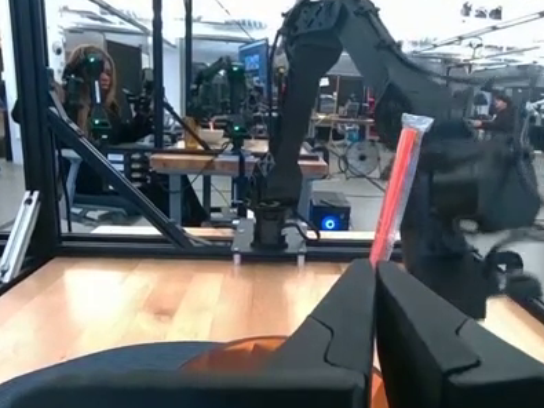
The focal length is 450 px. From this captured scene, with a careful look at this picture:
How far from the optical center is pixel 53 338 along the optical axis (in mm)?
547

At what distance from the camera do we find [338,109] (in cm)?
469.0

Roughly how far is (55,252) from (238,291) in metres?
0.344

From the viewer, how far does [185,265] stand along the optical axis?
777mm

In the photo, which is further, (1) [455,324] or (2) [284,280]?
(2) [284,280]

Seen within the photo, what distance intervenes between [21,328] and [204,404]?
623 mm

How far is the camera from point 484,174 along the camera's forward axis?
33.1 cm

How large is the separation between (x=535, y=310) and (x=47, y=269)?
748mm

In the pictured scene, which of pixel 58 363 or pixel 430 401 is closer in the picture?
pixel 430 401

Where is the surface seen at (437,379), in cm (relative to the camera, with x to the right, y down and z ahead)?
(2.3, 2.5, 6.0)

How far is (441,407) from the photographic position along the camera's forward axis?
59mm

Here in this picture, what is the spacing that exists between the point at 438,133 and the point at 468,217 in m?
0.080

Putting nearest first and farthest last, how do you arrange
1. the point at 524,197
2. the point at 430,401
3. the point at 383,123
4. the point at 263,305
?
the point at 430,401
the point at 524,197
the point at 383,123
the point at 263,305

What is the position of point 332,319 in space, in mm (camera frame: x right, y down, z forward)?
(10, 19, 73)

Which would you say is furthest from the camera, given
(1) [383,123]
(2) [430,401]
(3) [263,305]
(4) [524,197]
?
(3) [263,305]

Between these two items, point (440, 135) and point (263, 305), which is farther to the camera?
point (263, 305)

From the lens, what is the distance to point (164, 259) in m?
0.806

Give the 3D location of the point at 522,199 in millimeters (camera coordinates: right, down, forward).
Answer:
(196, -4, 325)

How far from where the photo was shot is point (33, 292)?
26.17 inches

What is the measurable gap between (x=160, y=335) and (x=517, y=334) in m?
0.452

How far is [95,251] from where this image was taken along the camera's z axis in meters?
0.820

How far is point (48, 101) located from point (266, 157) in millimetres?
358

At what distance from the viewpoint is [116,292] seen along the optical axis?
67.3cm
